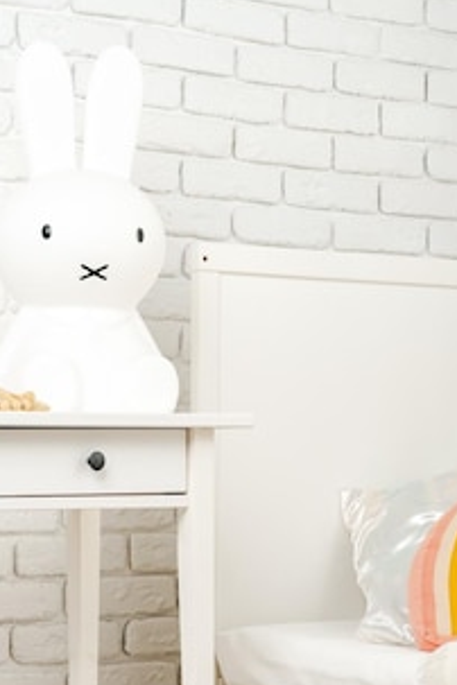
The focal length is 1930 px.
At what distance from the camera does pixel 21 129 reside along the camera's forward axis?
251cm

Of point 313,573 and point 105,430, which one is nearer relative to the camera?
point 105,430

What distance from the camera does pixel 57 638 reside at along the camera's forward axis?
270cm

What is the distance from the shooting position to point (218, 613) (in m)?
2.66

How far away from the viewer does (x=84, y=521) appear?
254cm

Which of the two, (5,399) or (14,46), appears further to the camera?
(14,46)

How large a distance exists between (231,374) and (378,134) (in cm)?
60

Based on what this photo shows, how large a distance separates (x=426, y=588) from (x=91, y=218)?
61 cm

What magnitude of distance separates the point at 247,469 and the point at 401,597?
36 cm

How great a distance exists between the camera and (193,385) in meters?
2.69

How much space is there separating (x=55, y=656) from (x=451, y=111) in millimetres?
1130

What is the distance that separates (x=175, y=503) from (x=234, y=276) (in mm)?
465

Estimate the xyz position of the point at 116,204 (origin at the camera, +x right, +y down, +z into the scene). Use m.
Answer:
(-0.14, -0.17, 2.42)

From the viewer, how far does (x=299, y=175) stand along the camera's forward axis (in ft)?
9.87

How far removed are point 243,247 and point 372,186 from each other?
1.45 ft

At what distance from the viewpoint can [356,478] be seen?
2.80 meters

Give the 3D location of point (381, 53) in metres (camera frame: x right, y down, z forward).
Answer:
(0.24, -0.46, 3.10)

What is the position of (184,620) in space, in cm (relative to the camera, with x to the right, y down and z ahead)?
(-5, 34, 238)

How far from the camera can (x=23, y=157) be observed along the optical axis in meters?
2.72

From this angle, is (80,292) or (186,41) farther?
(186,41)

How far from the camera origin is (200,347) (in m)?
2.67
